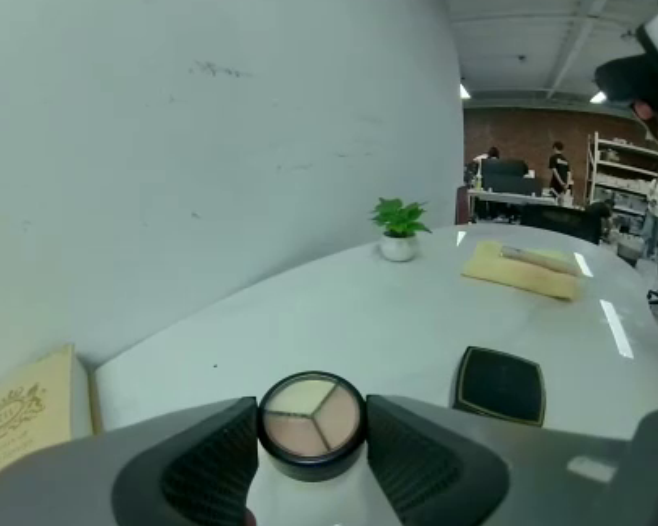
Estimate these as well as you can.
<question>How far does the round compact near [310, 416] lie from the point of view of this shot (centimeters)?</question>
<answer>It's roughly 9.2 centimeters from the lens.</answer>
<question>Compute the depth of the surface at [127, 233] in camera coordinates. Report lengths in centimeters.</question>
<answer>22.2 centimeters or so.</answer>
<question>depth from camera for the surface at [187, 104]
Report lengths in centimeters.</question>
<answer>It's about 24.8 centimeters away.</answer>
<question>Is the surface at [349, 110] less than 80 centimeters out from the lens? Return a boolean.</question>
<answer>true</answer>
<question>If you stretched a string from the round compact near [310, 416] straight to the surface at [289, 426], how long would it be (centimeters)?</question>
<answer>Just about 1.0 centimeters.</answer>
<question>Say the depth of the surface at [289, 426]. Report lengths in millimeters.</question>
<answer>89 millimeters or so.</answer>
